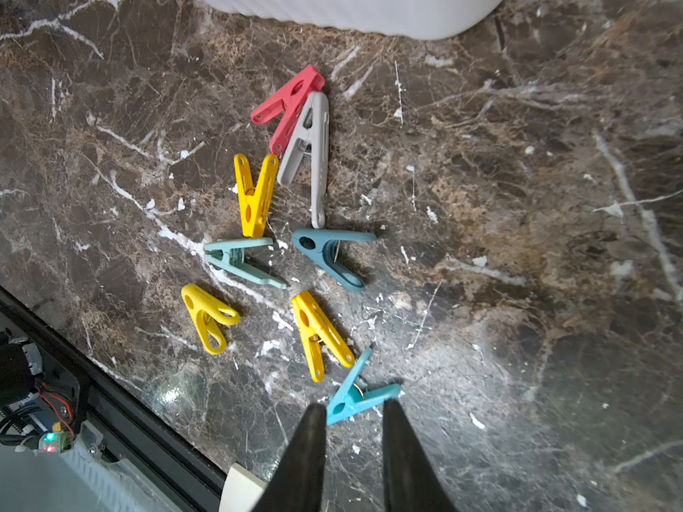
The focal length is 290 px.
Which way should the gripper move sideways to bump into the yellow clothespin seen at (210,313), right or left, from the camera's view?
(A) left
(B) right

(A)

If the turquoise clothespin seen at (349,402) and the teal clothespin seen at (227,251) were packed into a tray keeping their left-to-right order from the photo, which end would the turquoise clothespin seen at (349,402) go in, right or left?
(A) right
(B) left

(A)

Which is horizontally closer to the image's left edge, the teal clothespin seen at (227,251) or the turquoise clothespin seen at (349,402)?
(A) the teal clothespin
(B) the turquoise clothespin

(A)

In a top-to-bottom list of what's in the photo, would the turquoise clothespin seen at (349,402) be placed after the yellow peg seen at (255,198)?
(A) yes
(B) no

(A)

